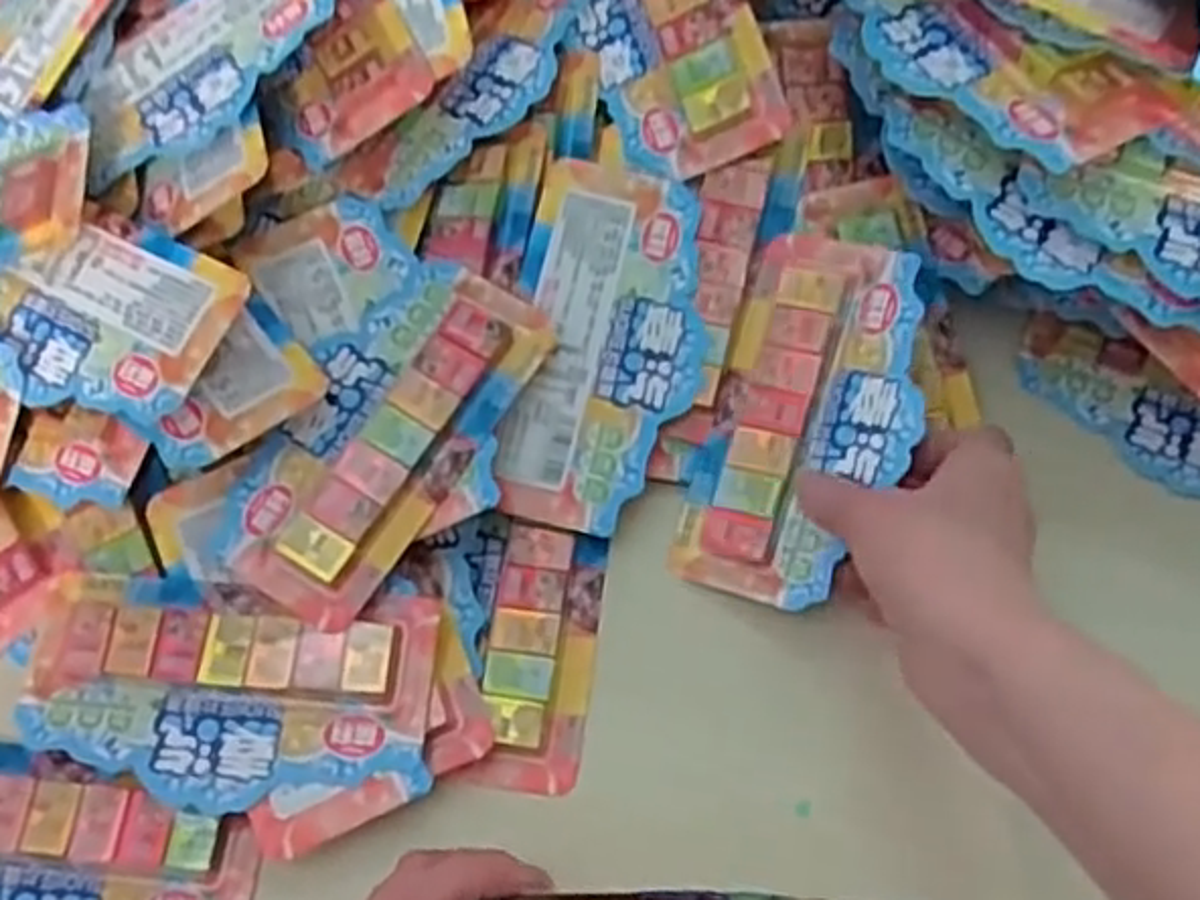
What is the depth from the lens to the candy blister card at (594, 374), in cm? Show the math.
Opposite edges: (635, 169), (582, 533)
True size parallel to the image plane ≈ 14.6 cm
Size in pixels = √((635 - 582)² + (533 - 169)²) = 368 px
Focal length ≈ 1160 px
Depth = focal length × true size / size in pixels = 1160 × 14.6 / 368 = 46.0 cm
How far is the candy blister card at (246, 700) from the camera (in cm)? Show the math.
Opposite edges: (15, 705), (429, 702)
True size parallel to the image plane ≈ 14.9 cm
Size in pixels = √((429 - 15)² + (705 - 702)²) = 414 px
Depth = focal length × true size / size in pixels = 1160 × 14.9 / 414 = 41.7 cm
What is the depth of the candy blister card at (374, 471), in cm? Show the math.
Opposite edges: (492, 282), (266, 598)
True size parallel to the image plane ≈ 14.7 cm
Size in pixels = √((492 - 266)² + (598 - 282)²) = 388 px
Depth = focal length × true size / size in pixels = 1160 × 14.7 / 388 = 43.9 cm
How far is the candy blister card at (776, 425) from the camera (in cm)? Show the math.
Opposite edges: (878, 247), (765, 605)
True size parallel to the image plane ≈ 14.5 cm
Size in pixels = √((878 - 765)² + (605 - 247)²) = 375 px
Depth = focal length × true size / size in pixels = 1160 × 14.5 / 375 = 44.9 cm
